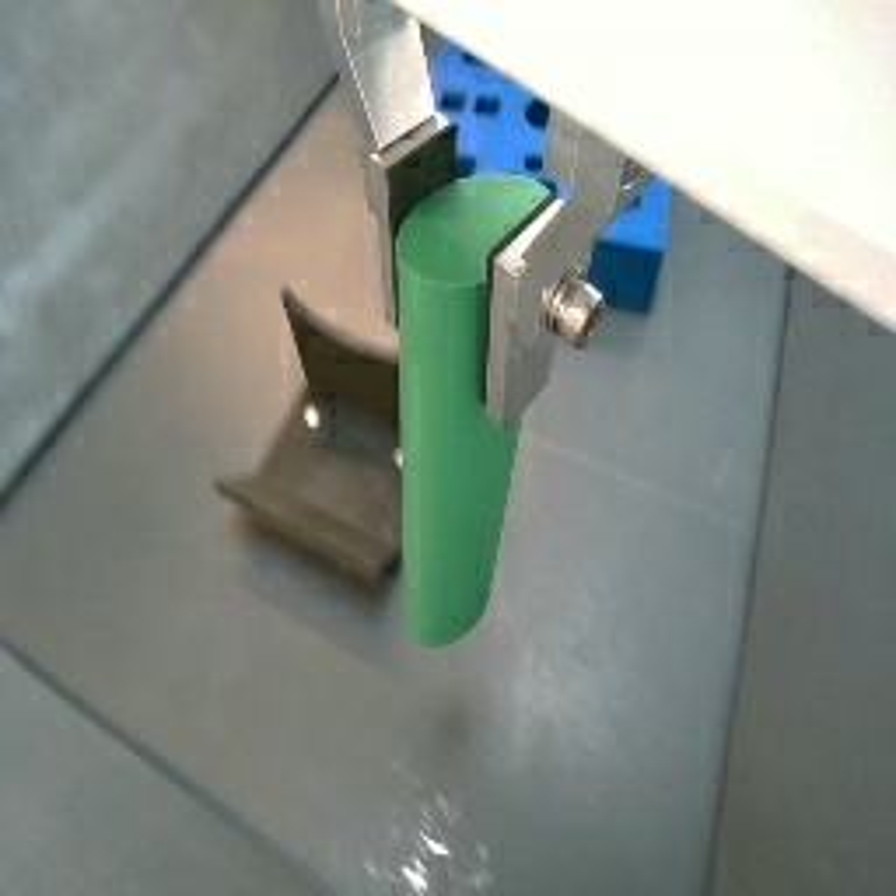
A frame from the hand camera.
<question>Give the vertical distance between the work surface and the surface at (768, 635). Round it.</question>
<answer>2 centimeters</answer>
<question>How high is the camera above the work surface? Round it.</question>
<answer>33 centimeters</answer>
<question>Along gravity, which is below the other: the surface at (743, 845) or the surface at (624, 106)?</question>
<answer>the surface at (743, 845)</answer>
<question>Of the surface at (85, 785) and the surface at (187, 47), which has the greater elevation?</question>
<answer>the surface at (187, 47)</answer>
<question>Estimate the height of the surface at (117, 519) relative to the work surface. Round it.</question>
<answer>0 centimeters</answer>
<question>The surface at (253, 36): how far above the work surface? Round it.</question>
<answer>6 centimeters</answer>
